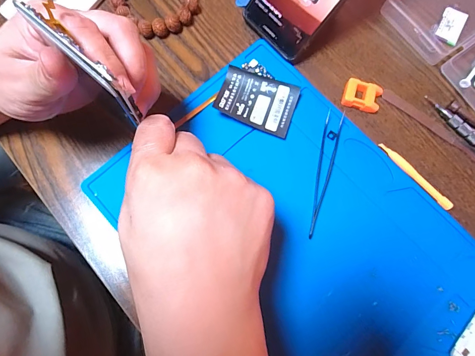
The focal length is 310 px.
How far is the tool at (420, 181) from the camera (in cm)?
29.0
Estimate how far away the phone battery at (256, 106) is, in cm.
29.8
